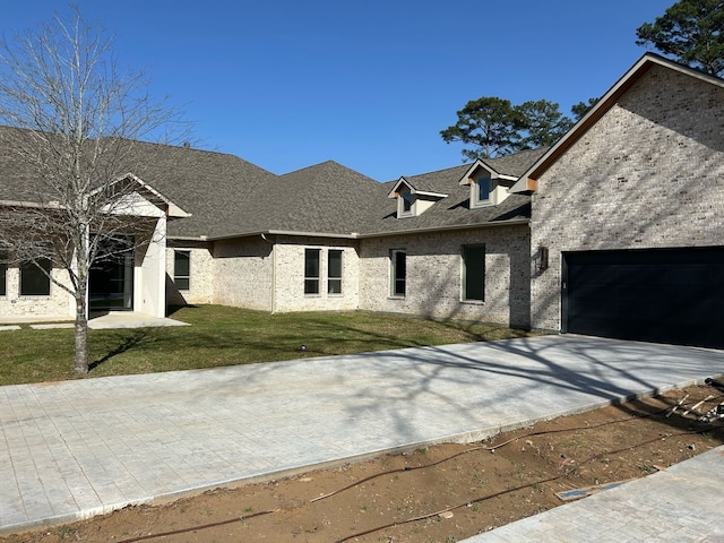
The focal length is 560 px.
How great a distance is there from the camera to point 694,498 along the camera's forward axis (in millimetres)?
4574

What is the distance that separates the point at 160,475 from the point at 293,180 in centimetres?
2389

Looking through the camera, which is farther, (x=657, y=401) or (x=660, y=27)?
(x=660, y=27)

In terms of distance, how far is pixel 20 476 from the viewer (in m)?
4.81

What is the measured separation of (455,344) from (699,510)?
942cm

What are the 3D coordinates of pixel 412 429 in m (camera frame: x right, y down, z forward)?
(0.57, 1.80, 6.34)

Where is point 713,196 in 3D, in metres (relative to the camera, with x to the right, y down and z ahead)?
(7.94, -1.70, 12.59)

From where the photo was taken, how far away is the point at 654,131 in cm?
1383

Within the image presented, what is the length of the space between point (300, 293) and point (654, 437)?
16.9 metres

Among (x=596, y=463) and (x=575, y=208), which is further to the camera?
(x=575, y=208)

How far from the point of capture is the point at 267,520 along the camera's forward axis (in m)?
4.17

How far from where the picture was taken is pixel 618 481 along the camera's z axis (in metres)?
5.14

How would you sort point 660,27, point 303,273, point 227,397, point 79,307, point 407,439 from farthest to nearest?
point 660,27 > point 303,273 > point 79,307 > point 227,397 > point 407,439

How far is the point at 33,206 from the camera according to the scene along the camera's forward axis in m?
12.7

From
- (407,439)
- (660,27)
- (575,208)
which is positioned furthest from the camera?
(660,27)

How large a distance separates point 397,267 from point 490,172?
5.75 m

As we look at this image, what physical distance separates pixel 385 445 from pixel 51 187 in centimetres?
738

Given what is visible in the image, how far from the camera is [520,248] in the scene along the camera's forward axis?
1731 centimetres

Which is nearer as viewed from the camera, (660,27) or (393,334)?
(393,334)

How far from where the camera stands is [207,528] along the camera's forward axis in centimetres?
400

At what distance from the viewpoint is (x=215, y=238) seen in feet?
80.0

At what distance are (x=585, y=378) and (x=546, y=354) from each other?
269 cm

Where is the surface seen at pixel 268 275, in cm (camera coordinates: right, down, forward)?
(-370, 16, 2208)
